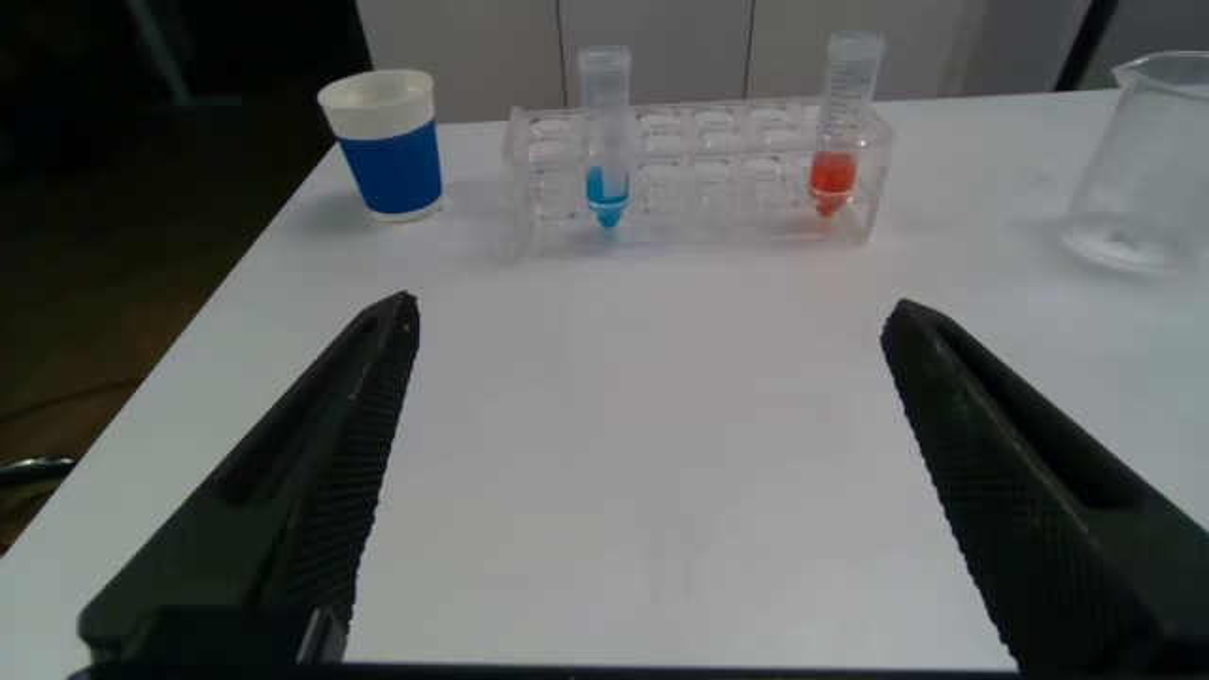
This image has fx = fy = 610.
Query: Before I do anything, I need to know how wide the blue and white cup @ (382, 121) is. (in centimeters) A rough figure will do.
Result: 7 cm
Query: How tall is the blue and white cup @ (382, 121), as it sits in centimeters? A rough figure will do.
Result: 9 cm
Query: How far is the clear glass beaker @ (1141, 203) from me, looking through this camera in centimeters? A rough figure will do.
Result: 35 cm
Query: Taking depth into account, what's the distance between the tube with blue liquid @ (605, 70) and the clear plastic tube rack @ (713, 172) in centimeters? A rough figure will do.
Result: 9 cm
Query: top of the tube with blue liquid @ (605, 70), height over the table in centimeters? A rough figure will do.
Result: 12 cm
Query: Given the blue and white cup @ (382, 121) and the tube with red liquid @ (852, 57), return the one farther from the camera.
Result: the blue and white cup
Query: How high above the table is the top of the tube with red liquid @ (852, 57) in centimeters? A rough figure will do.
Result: 12 cm
